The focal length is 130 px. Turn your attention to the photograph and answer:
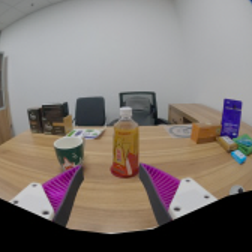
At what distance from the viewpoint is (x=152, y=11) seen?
148.7 centimetres

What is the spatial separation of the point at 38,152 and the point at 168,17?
2.473 meters

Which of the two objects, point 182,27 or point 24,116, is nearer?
point 182,27

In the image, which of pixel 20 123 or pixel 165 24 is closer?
pixel 165 24

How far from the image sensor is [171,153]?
0.471 m

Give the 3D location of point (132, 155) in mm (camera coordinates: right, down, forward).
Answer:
(18, 76, 337)

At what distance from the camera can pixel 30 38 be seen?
1.460 metres

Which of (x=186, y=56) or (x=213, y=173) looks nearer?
(x=213, y=173)

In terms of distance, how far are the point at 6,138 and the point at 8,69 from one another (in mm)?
1400

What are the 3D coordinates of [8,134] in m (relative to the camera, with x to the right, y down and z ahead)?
(-2.313, 0.234, 1.800)

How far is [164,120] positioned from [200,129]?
81.3 cm

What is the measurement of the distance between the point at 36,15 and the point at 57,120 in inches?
99.16

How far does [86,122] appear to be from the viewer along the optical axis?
162.6 cm

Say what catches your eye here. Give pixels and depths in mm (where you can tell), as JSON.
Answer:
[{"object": "light wooden bench", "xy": [108, 203], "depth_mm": 259}, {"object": "drink bottle", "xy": [125, 144], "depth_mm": 326}, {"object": "purple box", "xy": [231, 116]}, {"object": "green patterned cup", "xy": [69, 147]}]

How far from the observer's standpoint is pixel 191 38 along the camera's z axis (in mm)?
1404

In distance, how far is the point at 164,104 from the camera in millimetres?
1961

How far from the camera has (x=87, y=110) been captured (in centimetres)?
163.4

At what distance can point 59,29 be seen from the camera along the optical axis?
149.0 cm
